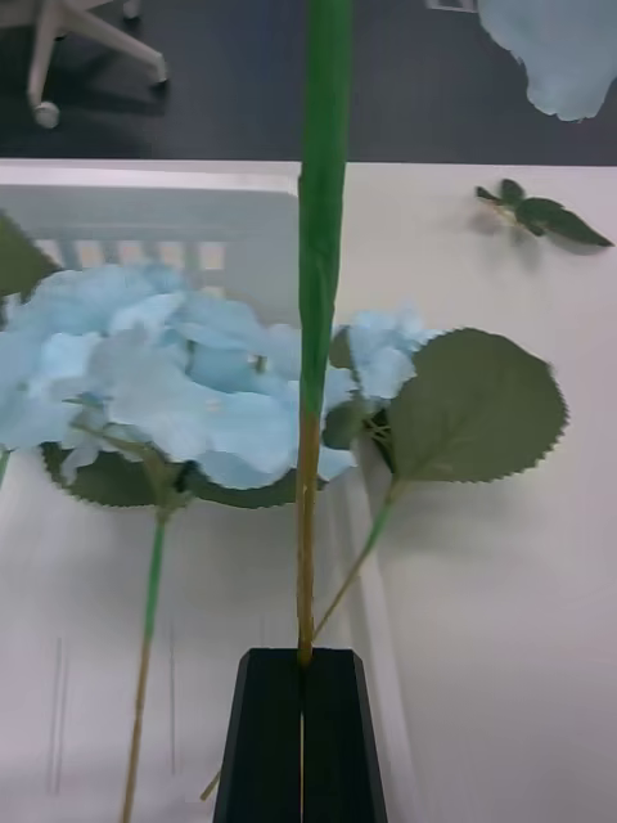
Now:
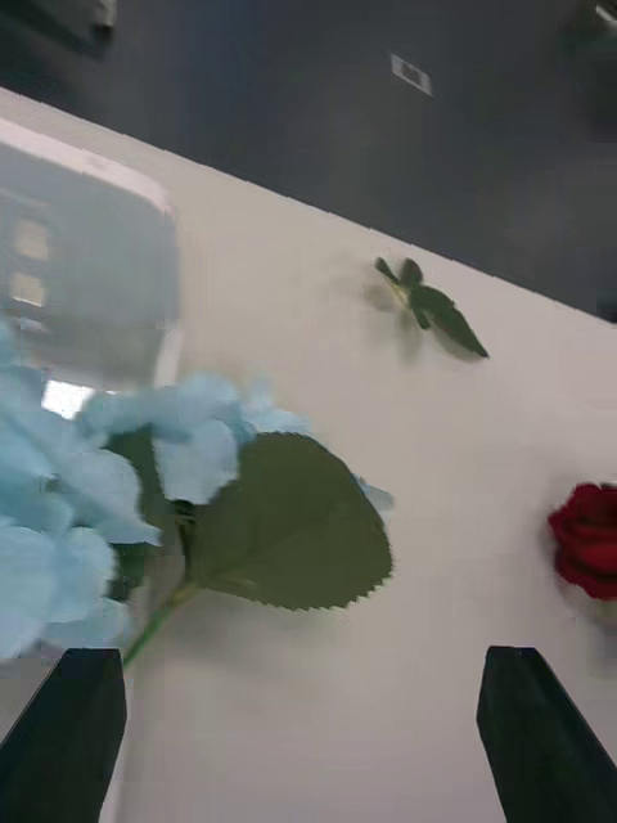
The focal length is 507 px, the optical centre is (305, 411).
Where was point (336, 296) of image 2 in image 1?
[445, 233]
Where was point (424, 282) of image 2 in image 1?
[527, 195]
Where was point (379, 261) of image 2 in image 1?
[478, 189]
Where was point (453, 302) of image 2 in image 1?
[561, 205]
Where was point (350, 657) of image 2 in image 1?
[548, 534]
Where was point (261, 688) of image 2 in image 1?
[476, 567]
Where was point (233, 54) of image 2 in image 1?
[272, 59]
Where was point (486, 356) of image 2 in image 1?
[609, 245]
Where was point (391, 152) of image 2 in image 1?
[449, 89]
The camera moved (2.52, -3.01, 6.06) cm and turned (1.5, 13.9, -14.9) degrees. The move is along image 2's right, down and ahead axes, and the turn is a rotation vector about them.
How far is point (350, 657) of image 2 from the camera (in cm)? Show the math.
In image 1: (548, 534)
Lens distortion: small
With the camera's turn undone = (548, 534) rotated by (-1.5, -13.9, 14.9) degrees = (375, 578)
Disparity in y = 578 - 657 = -79 px
Pixels from centre = 578 - 411 = 167 px
Depth = (focal length × move down - pixels from centre × move ahead) / disparity = (507 × (-3.01) - 167 × 6.06) / (-79) = (-1526.07 - 1012.02) / (-79) = -2538.09 / (-79) = 32.1 cm
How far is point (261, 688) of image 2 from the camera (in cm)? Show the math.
In image 1: (476, 567)
Lens distortion: small
With the camera's turn undone = (476, 567) rotated by (-1.5, -13.9, 14.9) degrees = (304, 597)
Disparity in y = 597 - 688 = -91 px
Pixels from centre = 597 - 411 = 186 px
Depth = (focal length × move down - pixels from centre × move ahead) / disparity = (507 × (-3.01) - 186 × 6.06) / (-91) = (-1526.07 - 1127.16) / (-91) = -2653.23 / (-91) = 29.2 cm
